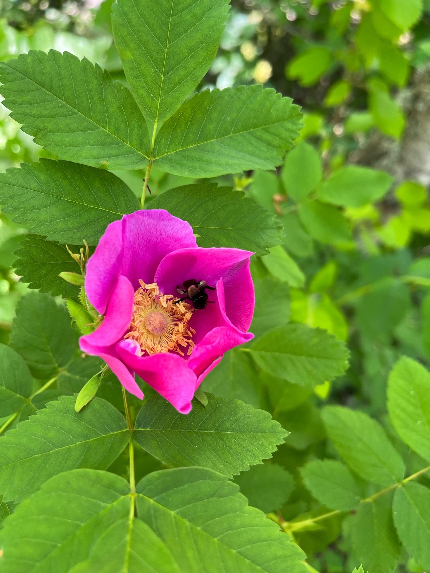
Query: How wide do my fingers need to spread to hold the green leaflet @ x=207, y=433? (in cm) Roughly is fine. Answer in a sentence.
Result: The green leaflet @ x=207, y=433 is approximately 2 centimetres in width.
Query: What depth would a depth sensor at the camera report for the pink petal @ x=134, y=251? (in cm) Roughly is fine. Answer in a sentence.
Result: The distance from the camera to the pink petal @ x=134, y=251 is 17 centimetres.
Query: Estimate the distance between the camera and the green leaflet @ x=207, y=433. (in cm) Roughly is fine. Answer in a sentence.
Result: Looking through the camera, the green leaflet @ x=207, y=433 is about 16 centimetres away.
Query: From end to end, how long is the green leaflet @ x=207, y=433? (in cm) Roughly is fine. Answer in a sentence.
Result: Along its longest axis, the green leaflet @ x=207, y=433 measures 4 centimetres.
